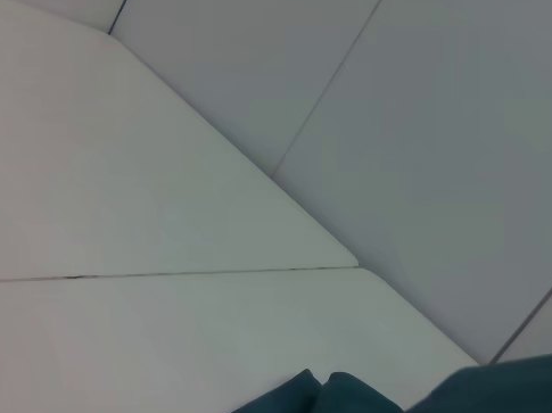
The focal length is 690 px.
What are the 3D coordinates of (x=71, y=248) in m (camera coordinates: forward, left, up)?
(0.511, 0.150, -0.031)

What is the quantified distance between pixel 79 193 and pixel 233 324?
0.177m

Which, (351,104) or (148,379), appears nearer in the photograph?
(148,379)

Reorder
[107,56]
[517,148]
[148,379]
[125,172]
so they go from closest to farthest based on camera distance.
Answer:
1. [148,379]
2. [125,172]
3. [517,148]
4. [107,56]

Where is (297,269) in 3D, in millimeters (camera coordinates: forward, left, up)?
(737, -23, -67)

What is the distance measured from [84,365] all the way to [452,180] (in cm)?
54.9

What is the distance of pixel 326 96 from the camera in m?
0.936

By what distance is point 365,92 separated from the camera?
2.956ft

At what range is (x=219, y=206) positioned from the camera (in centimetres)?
76.1

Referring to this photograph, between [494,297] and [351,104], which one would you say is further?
[351,104]

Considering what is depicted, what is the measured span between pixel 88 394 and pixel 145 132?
0.492m

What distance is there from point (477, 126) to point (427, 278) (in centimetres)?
19.0

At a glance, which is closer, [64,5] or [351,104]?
[351,104]

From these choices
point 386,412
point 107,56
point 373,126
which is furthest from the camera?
point 107,56

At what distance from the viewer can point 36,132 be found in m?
0.655

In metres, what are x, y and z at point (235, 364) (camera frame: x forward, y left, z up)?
(0.500, 0.030, -0.115)

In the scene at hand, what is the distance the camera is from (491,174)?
806 millimetres

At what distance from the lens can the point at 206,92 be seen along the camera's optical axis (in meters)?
1.051

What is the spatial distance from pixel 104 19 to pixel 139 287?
2.364 feet

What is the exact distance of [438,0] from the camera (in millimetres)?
849

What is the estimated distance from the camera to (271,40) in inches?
38.80

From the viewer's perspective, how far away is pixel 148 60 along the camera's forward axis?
1118mm

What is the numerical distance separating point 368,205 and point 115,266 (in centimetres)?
44.4
